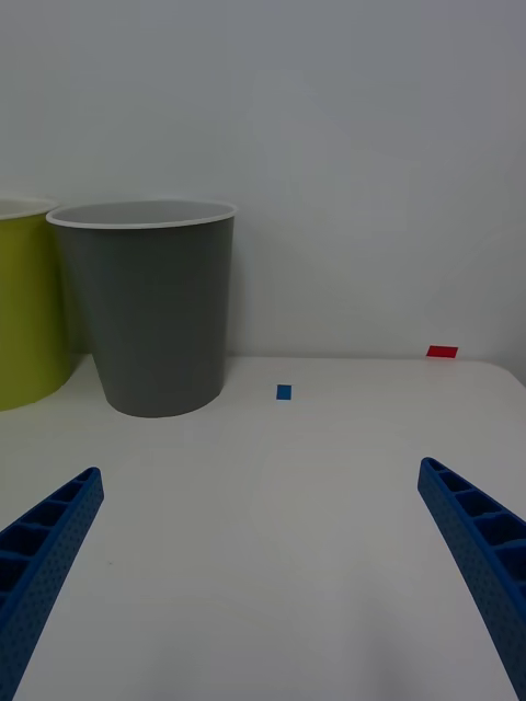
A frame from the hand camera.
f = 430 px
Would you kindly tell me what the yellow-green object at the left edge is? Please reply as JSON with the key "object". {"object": "bin"}
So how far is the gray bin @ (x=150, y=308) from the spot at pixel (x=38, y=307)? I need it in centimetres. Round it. 19 cm
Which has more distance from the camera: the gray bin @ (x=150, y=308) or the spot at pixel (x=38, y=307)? the spot at pixel (x=38, y=307)
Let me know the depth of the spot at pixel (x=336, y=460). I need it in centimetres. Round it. 44 cm
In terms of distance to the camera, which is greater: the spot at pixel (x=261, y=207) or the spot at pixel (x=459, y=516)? the spot at pixel (x=261, y=207)
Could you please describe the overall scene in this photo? The photo shows a plain white surface against a white wall, with two bins standing towards the left, one dark gray and one yellow-green. A small blue square and a small red patch are also visible towards the back. Two blue gripper fingers reach in from the lower left and right edges.
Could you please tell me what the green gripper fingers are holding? The gripper fingers are actually blue, and they aren't holding anything.
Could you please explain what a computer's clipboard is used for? A clipboard temporarily stores copied or cut data so that it can be pasted elsewhere.
